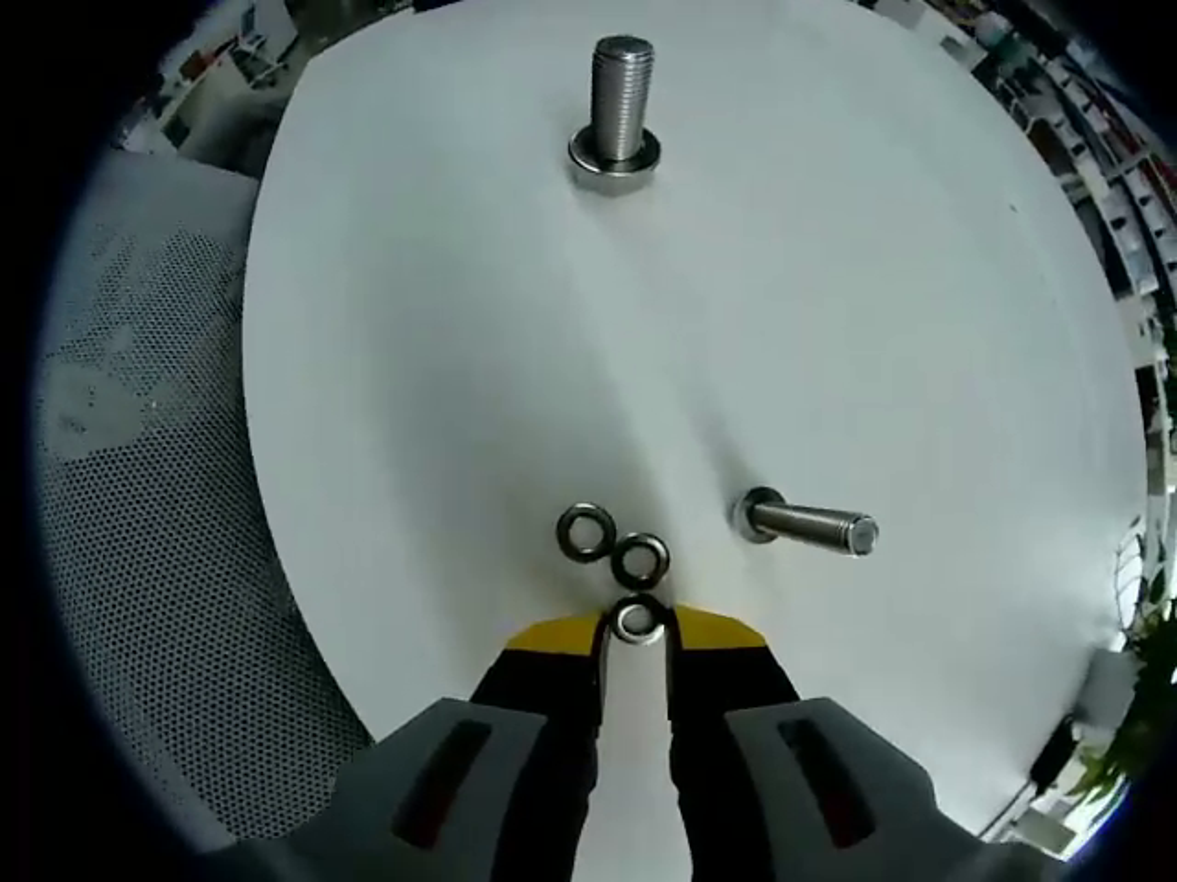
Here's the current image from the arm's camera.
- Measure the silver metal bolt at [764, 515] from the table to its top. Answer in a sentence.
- It's 0.060 meters tall.
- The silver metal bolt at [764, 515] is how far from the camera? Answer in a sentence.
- I'd estimate 0.113 meters.
